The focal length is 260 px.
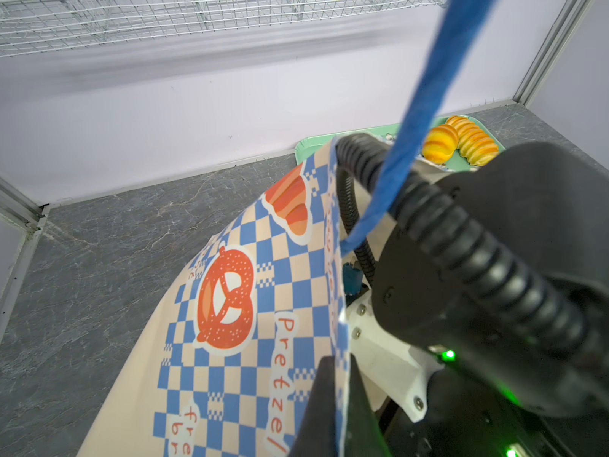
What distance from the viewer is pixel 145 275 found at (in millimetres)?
442

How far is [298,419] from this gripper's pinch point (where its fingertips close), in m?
0.030

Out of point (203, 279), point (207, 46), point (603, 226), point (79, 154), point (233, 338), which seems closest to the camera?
point (603, 226)

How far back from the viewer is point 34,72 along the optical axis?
41.4 centimetres

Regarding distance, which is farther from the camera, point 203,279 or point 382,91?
point 382,91

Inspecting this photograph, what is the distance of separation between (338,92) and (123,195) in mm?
475

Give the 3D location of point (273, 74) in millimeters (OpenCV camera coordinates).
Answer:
(-55, -270, 487)

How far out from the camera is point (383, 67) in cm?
52.3

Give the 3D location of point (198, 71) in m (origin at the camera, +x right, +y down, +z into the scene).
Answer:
(-0.178, -0.251, 0.459)

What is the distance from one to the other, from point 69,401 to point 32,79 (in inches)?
16.61

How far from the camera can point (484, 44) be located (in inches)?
21.14

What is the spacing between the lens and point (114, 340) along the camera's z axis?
38.9 cm

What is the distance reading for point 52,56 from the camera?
40.6 cm

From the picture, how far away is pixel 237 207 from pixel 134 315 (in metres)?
0.219

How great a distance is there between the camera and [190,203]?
518 mm

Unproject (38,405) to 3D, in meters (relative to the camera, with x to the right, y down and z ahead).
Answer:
(-0.322, 0.201, 0.355)

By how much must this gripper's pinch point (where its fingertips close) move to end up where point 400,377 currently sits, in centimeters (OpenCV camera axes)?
(4.5, 3.0, 4.8)

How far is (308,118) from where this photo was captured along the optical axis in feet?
1.850

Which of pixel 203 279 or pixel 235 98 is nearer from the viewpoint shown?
pixel 203 279

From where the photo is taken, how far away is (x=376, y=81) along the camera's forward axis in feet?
1.773

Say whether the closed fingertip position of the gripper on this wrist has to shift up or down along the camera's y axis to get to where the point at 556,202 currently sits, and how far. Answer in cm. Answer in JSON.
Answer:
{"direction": "up", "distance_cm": 5.6}

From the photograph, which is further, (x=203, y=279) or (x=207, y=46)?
(x=207, y=46)

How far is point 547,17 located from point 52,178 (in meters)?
1.090

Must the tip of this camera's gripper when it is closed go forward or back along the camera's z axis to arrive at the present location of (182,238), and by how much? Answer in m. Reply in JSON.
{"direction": "forward", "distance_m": 0.380}

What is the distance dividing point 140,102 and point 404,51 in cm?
51.0

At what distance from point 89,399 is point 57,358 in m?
0.078

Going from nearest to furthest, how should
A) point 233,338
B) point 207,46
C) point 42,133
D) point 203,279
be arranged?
point 233,338 < point 203,279 < point 207,46 < point 42,133
